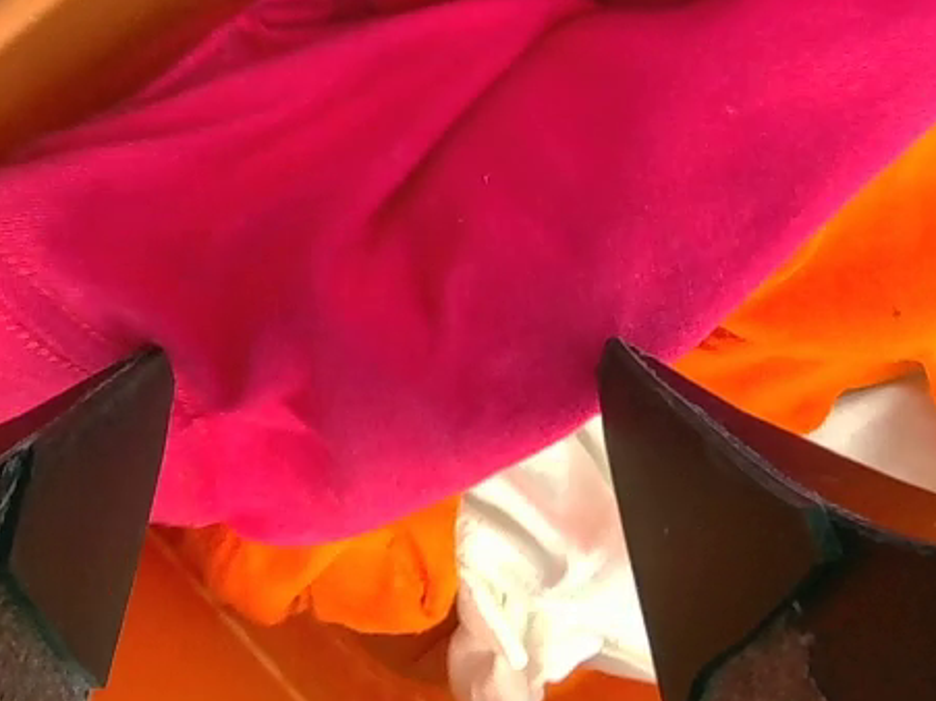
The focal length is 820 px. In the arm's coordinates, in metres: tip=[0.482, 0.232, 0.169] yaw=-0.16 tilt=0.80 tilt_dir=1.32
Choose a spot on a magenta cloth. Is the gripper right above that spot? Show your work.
Magenta cloth: pixel (384, 216)
Going straight down, the gripper lands at: (380, 368)
Offset right in the image ≈ 0.001 m
Offset up in the image ≈ 0.027 m
Image right, in the arm's axes = (cos(yaw), sin(yaw)) = (cos(-0.16), sin(-0.16)) = (0.987, -0.159)
Image up, in the arm's axes = (-sin(yaw), cos(yaw)) = (0.159, 0.987)
Move = offset right × image right + offset up × image up = 0.001 × (0.987, -0.159) + 0.027 × (0.159, 0.987) = (0.005, 0.026) m
Goal = tip + move = (0.482, 0.232) + (0.005, 0.026) = (0.487, 0.258) m
Length of the move = √(0.005² + 0.026²) = 0.026 m
Lined up (within 0.02 m)? 0.026 ≥ 0.02, so no
